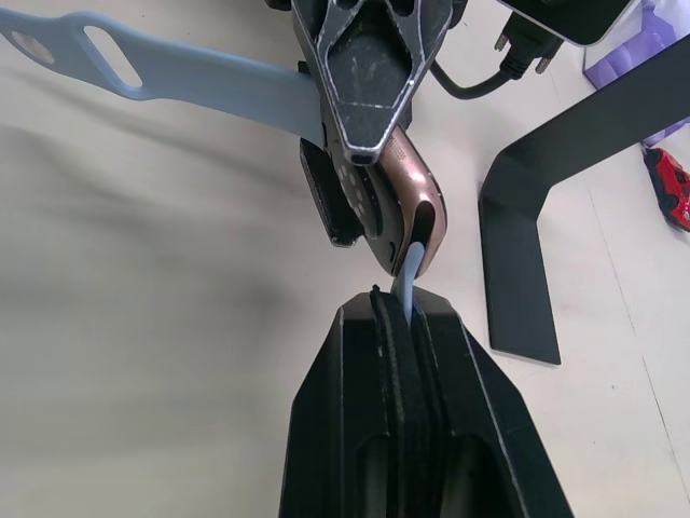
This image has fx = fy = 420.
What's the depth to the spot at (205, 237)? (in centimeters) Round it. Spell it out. fifteen centimetres
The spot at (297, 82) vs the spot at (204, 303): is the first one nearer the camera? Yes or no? yes
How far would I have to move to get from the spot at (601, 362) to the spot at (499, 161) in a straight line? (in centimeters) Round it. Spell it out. fourteen centimetres
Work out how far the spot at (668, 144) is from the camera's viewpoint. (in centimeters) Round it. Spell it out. fifty-four centimetres
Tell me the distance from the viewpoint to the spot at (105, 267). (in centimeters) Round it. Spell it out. thirteen centimetres
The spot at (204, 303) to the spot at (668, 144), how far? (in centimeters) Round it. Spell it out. sixty-four centimetres
